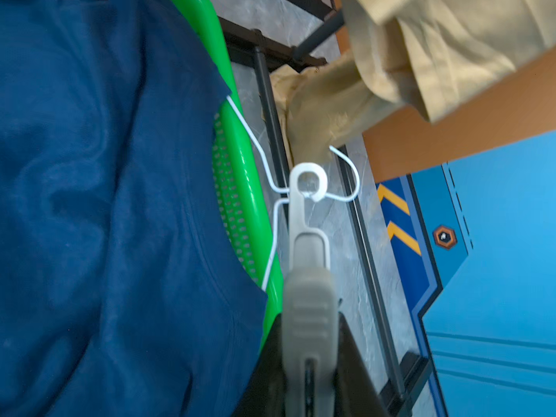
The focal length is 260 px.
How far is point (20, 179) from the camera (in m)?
0.137
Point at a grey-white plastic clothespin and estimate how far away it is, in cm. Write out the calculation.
Position in the image: (311, 305)
Endpoints: (283, 289), (335, 289)
Apparent size = 335 - 283 = 52 px
True size ≈ 1.2 cm
Distance = focal length * true size / apparent size = 260 * 1.2 / 52 = 6.0 cm
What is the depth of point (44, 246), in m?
0.139
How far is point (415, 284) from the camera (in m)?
0.584
